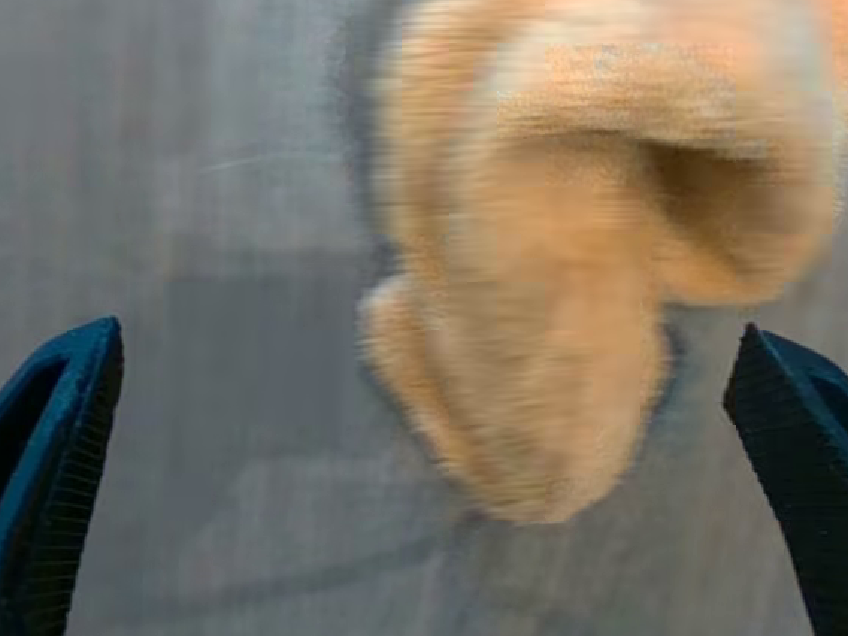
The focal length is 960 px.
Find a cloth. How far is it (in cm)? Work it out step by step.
Pixel: (606, 181)
Edges: (375, 131), (830, 235)
Span in the image = sqrt((830 - 375)**2 + (235 - 131)**2) = 467 px
True span ~ 9.8 cm
Distance = focal length * true span / span in the image = 960 * 9.8 / 467 = 20.1 cm
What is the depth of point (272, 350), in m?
0.238
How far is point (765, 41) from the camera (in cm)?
16.9
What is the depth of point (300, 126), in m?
0.221
